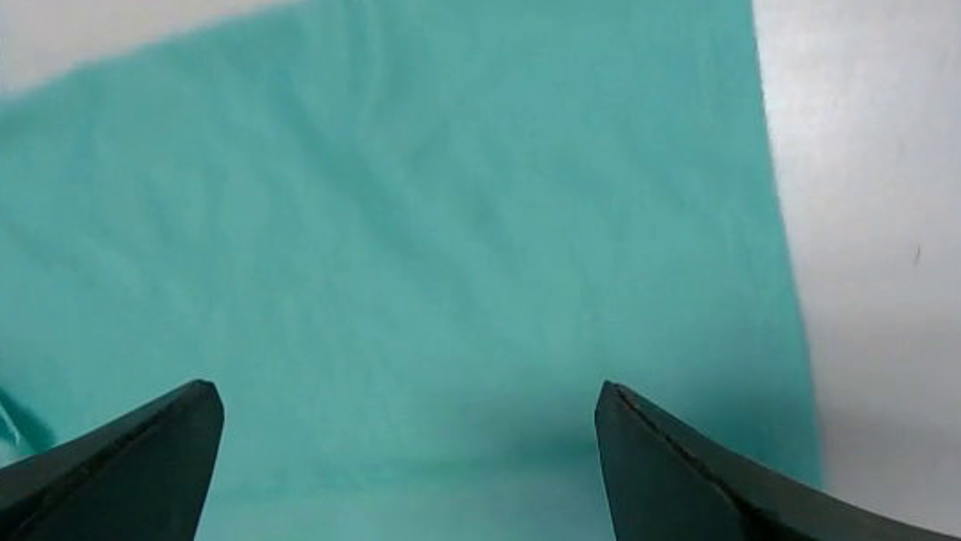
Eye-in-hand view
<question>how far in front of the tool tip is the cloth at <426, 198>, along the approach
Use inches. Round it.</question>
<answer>5 in</answer>
